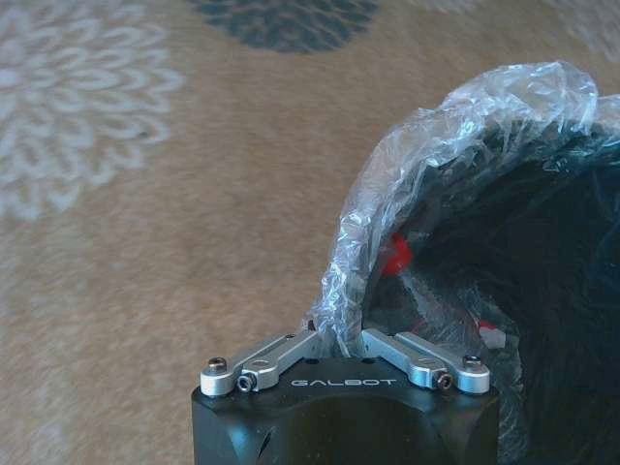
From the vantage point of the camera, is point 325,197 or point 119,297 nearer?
point 119,297

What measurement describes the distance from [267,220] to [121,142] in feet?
0.75

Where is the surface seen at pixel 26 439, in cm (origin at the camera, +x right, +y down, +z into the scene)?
(-28.9, 20.4, 38.5)

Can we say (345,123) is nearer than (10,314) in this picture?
No

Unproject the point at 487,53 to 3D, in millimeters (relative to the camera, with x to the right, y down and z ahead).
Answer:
(343, -360, 739)

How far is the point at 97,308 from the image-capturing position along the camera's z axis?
1.448ft

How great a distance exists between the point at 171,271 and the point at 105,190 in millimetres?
142

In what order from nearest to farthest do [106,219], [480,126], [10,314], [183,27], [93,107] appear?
1. [480,126]
2. [10,314]
3. [106,219]
4. [93,107]
5. [183,27]

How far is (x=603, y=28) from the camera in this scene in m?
0.84

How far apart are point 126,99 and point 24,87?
0.13 m

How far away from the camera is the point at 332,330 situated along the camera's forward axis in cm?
17.0

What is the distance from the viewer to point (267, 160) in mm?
558

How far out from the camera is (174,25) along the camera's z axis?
0.61 meters

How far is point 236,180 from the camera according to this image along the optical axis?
1.759 feet

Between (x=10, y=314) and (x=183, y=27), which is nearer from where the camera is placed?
(x=10, y=314)

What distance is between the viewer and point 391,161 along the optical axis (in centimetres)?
16.9

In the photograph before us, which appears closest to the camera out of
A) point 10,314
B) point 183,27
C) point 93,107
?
point 10,314

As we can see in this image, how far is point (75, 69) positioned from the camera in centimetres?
55.0

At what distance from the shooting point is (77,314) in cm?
43.5

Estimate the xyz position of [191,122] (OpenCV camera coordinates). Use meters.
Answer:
(-0.176, -0.169, 0.555)

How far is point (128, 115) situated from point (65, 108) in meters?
0.08

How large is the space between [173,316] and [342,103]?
1.365ft

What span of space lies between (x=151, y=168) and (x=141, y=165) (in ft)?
0.04
